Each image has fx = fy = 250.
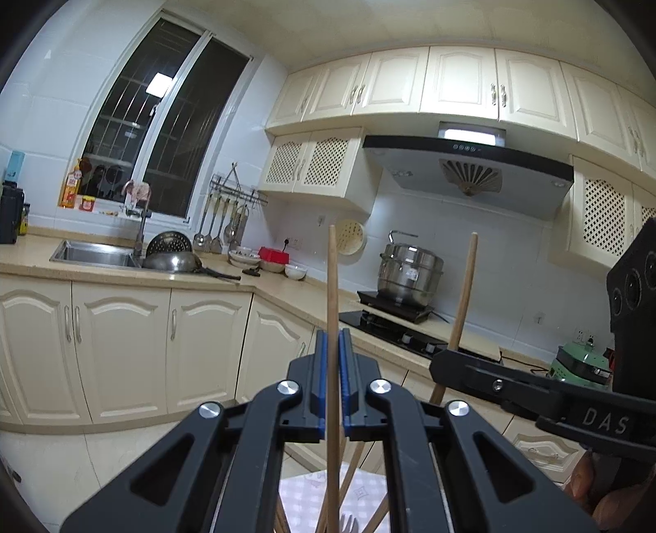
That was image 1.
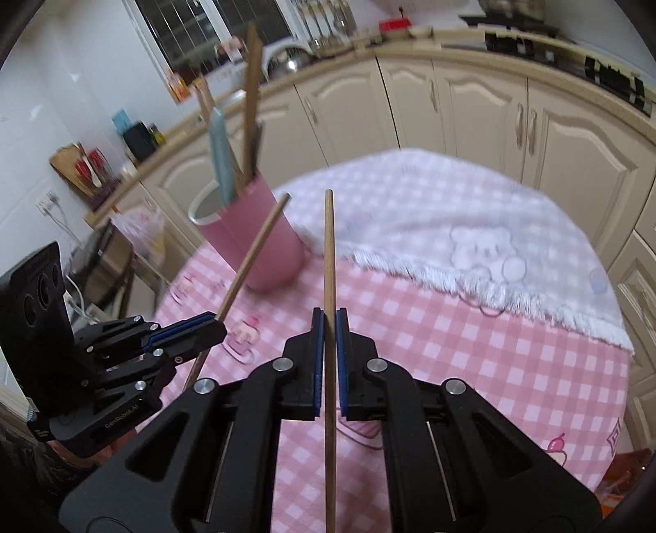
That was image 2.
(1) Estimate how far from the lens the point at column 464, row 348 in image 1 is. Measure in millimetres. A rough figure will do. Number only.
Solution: 778
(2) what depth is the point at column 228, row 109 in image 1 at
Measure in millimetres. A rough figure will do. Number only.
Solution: 1339
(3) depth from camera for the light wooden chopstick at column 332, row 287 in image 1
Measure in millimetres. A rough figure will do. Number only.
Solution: 143
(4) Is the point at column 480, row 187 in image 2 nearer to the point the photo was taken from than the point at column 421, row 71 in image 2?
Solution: yes
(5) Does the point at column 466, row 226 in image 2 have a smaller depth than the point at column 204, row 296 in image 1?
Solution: yes
